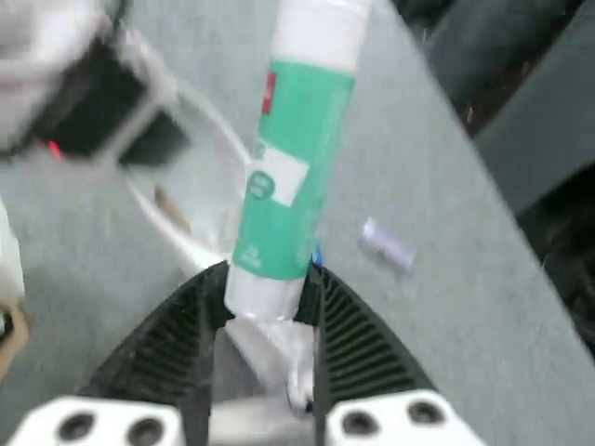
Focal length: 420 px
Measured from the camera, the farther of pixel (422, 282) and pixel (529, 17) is pixel (529, 17).
